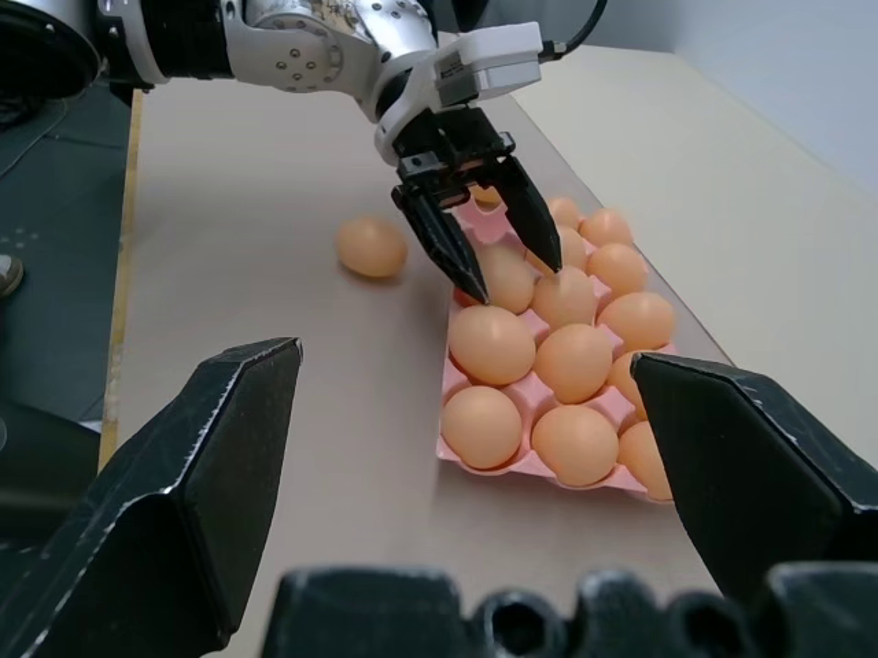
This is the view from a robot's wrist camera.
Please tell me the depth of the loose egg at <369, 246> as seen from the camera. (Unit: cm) 34.3 cm
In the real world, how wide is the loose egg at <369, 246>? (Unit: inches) 1.9 in
